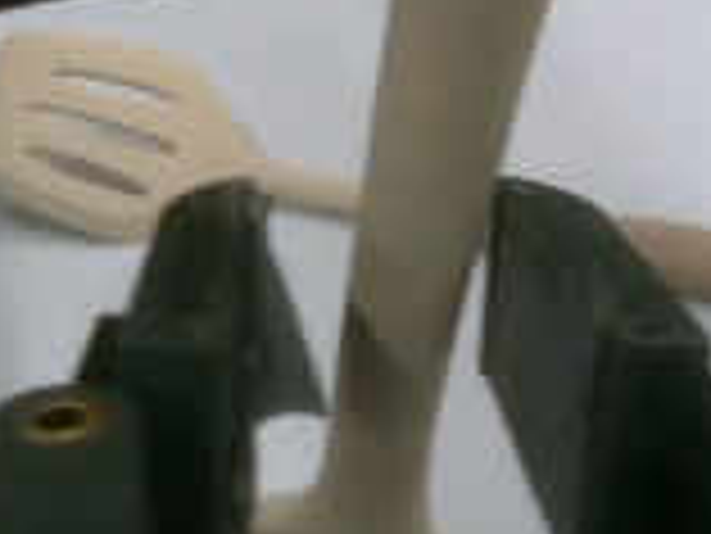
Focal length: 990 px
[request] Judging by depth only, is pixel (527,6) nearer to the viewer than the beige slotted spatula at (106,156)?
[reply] Yes
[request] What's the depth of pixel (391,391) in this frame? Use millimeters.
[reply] 122 millimeters
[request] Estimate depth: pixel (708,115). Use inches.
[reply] 16.7 inches
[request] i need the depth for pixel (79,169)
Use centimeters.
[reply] 37.8 centimeters
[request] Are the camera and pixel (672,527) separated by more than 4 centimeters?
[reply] Yes
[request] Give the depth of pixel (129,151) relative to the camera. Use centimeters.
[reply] 38.0 centimeters
